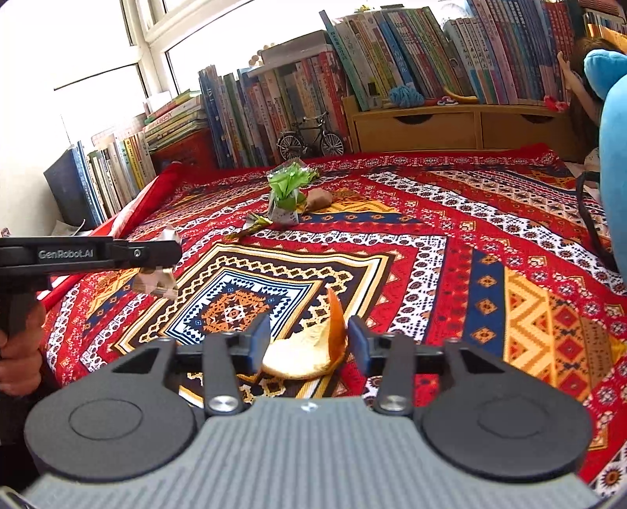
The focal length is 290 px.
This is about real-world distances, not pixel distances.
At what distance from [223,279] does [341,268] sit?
12.4 cm

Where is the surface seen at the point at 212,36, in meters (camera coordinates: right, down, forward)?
(-0.320, -0.700, 0.731)

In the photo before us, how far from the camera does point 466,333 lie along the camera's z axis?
0.549 ft

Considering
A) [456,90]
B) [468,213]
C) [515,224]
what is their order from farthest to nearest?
[456,90] → [468,213] → [515,224]

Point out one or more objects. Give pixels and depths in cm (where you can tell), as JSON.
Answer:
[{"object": "brownish scrap", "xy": [319, 198], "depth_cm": 38.1}, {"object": "orange peel", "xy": [310, 351]}, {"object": "wrapper", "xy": [157, 282], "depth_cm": 18.6}]

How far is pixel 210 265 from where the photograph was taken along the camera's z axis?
0.328 m

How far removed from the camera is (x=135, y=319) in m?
0.273

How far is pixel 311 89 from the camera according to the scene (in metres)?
0.557

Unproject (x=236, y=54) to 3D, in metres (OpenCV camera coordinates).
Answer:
(-0.229, -0.607, 0.742)

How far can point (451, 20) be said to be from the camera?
35.2cm

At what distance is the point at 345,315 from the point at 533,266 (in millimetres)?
166

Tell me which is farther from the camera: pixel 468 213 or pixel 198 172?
pixel 198 172

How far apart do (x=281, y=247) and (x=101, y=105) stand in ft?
3.046

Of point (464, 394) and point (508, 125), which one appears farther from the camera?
point (508, 125)

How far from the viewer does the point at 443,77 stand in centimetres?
45.8

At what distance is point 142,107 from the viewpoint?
86.7cm

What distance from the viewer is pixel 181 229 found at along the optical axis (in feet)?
1.512

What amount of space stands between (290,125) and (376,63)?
0.238 m
